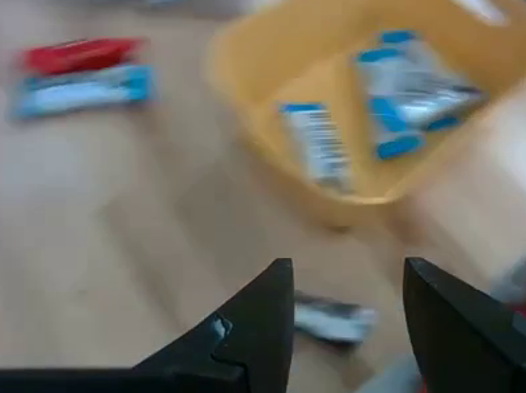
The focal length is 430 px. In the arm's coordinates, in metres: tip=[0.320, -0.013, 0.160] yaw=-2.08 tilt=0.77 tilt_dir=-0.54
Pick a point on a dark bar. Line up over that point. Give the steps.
Dark bar: at (327, 319)
Where the gripper would land: (325, 348)
Offset right in the picture ≈ 0.000 m
Offset up in the picture ≈ 0.015 m
Picture right, in the arm's axes = (cos(yaw), sin(yaw)) = (cos(-2.08), sin(-2.08)) = (-0.487, -0.873)
Picture up, in the arm's axes = (-sin(yaw), cos(yaw)) = (0.873, -0.487)
Move = offset right × picture right + offset up × picture up = 0.000 × (-0.487, -0.873) + 0.015 × (0.873, -0.487) = (0.013, -0.007) m
Goal = tip + move = (0.320, -0.013) + (0.013, -0.007) = (0.333, -0.020) m
Distance to move = √(0.013² + (-0.007)²) = 0.015 m
Lined up before the move (within 0.02 m)? 0.015 < 0.02, so yes
